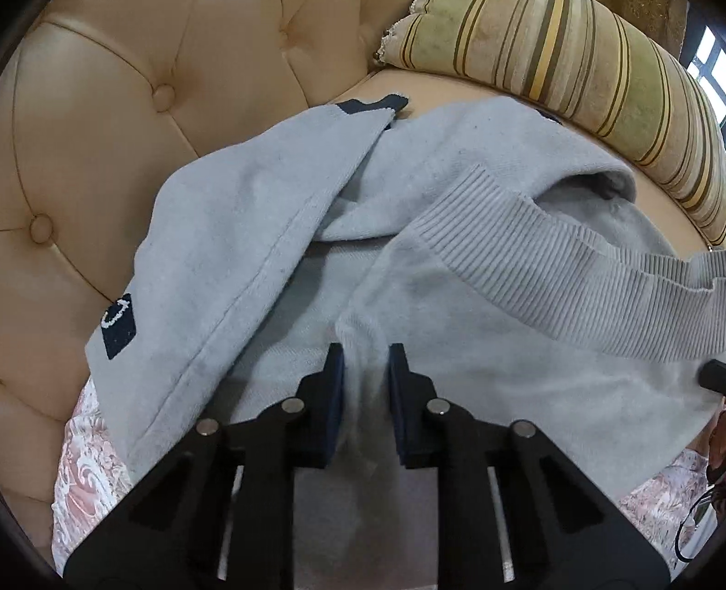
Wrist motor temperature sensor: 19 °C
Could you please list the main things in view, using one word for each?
Garment, cushion, seat, gripper

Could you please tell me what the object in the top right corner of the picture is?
A striped cushion

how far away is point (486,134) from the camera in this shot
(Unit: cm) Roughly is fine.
14 centimetres.

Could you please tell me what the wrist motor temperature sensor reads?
19 °C

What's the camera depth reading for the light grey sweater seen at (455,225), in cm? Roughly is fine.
13 centimetres.

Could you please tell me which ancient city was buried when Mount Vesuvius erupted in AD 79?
Pompeii was buried by the eruption of Mount Vesuvius in AD 79.

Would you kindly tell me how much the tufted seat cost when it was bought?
I'm sorry, but the photo can't show what the seat cost.

